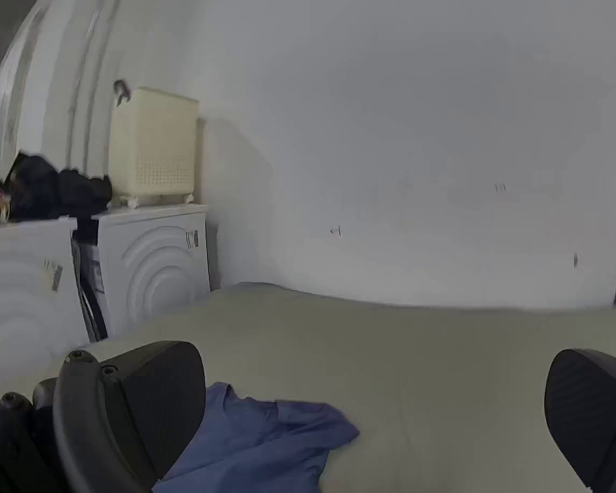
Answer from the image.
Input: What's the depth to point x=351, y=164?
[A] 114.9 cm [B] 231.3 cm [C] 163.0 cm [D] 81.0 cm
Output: [A]
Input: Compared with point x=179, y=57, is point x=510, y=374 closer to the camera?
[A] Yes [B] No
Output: [A]
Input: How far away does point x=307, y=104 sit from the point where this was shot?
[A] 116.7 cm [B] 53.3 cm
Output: [A]
